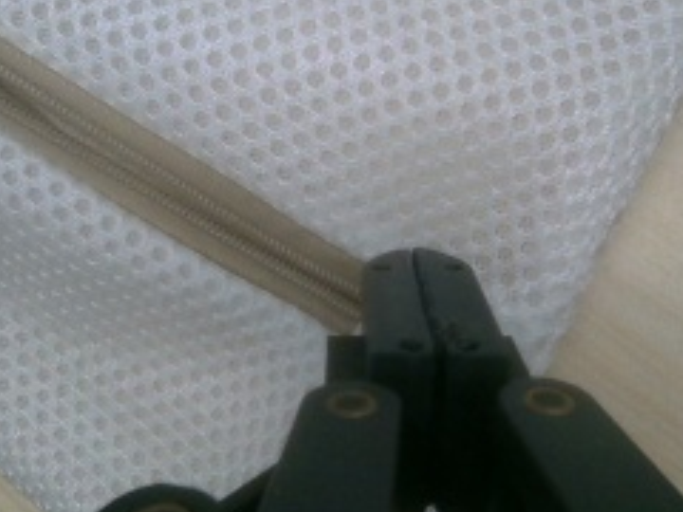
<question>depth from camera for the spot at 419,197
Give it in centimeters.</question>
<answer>11.1 centimeters.</answer>
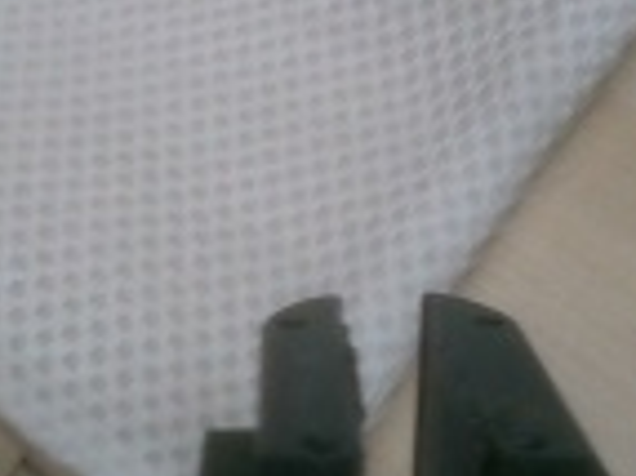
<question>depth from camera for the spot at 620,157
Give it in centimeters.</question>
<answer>15.4 centimeters.</answer>
